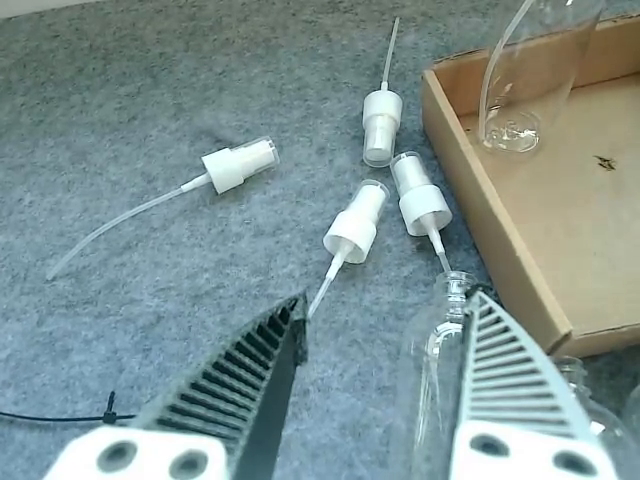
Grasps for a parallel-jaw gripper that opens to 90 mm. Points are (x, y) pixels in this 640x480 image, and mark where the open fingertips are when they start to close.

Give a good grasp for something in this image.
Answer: [[218, 141], [260, 209]]

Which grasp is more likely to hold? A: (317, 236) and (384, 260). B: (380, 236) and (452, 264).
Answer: A

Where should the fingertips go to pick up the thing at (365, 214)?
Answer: [[309, 236], [393, 258]]

